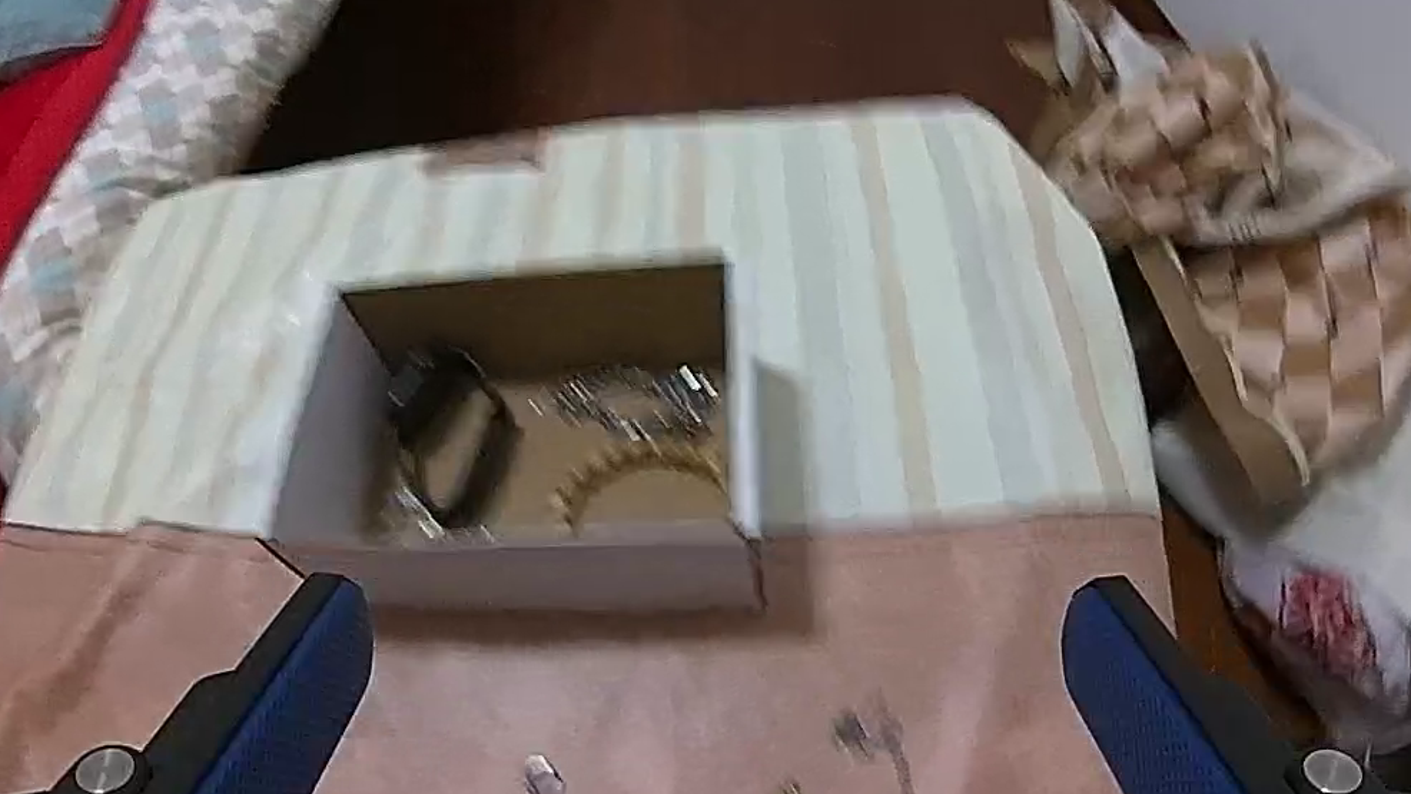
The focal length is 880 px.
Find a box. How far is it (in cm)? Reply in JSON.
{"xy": [661, 542], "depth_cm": 27.0}
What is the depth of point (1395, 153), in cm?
67.6
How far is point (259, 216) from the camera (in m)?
0.487
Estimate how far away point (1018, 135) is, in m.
1.115
